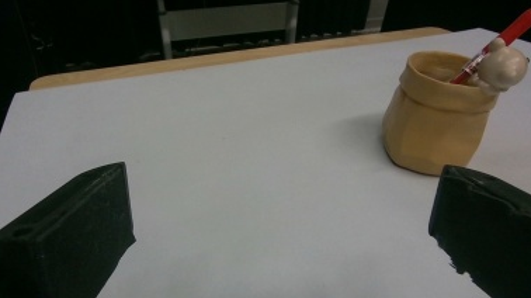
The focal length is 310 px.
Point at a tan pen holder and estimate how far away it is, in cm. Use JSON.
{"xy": [438, 110], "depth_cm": 22.4}
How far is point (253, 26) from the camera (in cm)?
178.2
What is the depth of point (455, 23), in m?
1.026
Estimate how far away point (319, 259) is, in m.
0.195
